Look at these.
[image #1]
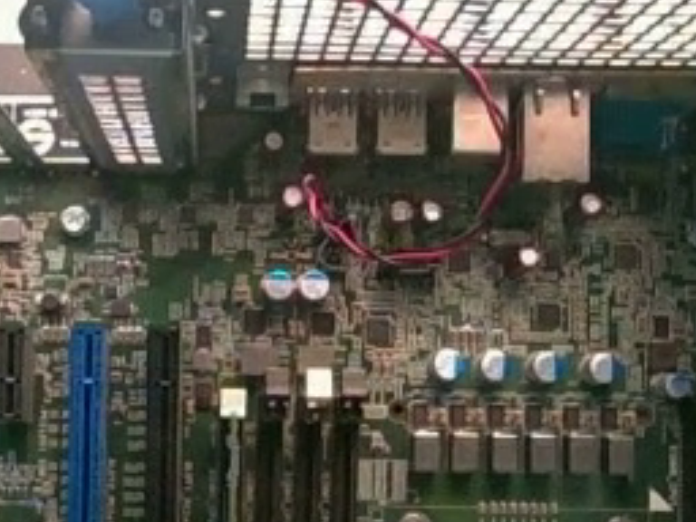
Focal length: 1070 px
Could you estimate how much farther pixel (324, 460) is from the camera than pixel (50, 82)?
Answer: 8.5 centimetres
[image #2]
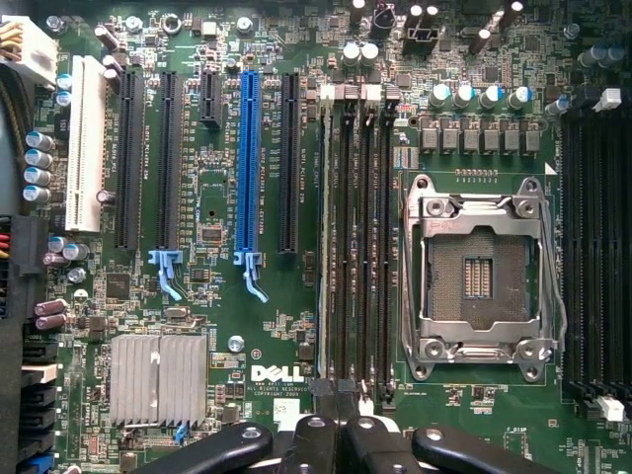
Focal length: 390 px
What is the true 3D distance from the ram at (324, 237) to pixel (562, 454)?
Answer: 16.3 centimetres
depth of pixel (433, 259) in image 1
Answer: 29.2 centimetres
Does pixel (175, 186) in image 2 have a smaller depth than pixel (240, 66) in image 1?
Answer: Yes
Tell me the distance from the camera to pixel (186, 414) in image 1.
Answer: 28.7 centimetres
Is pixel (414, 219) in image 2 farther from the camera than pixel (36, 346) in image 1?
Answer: No
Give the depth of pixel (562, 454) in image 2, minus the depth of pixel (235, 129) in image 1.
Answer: -10.2 centimetres
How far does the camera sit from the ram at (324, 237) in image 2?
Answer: 18.4 centimetres
